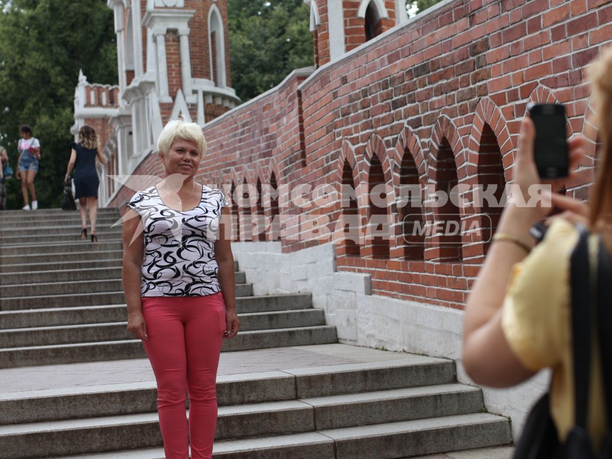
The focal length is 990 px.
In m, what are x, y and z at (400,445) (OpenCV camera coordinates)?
(0.61, 1.40, 6.41)

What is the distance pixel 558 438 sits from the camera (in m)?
1.54

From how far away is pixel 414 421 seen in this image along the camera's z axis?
22.3ft

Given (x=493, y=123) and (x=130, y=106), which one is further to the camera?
(x=130, y=106)

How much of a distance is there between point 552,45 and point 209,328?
9.32 ft

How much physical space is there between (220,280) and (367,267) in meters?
4.15

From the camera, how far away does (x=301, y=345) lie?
9.47 m

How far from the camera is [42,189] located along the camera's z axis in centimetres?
4103

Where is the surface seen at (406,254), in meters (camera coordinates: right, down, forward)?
(0.87, 0.22, 8.54)

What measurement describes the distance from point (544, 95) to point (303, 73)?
493 cm

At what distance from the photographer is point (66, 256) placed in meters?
12.8

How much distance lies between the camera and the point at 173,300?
4936 millimetres

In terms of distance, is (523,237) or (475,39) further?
(475,39)

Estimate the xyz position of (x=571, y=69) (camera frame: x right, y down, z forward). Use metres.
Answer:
(1.60, -0.97, 5.92)

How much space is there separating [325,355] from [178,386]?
365 centimetres

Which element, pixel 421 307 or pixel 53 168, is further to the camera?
pixel 53 168

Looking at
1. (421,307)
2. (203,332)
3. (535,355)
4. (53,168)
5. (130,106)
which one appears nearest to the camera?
(535,355)

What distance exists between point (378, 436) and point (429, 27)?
10.8ft

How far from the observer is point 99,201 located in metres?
34.9

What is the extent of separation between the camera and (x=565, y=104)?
20.6 ft

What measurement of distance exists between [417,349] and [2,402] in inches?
135

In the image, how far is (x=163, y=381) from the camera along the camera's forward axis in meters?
4.92

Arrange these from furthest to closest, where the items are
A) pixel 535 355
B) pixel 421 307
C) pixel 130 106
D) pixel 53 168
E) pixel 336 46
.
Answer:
pixel 53 168, pixel 130 106, pixel 336 46, pixel 421 307, pixel 535 355
